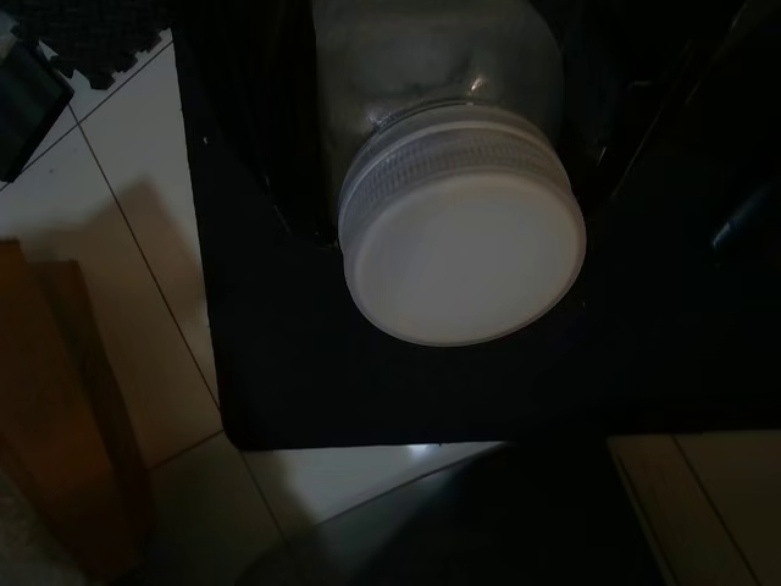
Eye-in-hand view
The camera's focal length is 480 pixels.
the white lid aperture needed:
1.3 inches
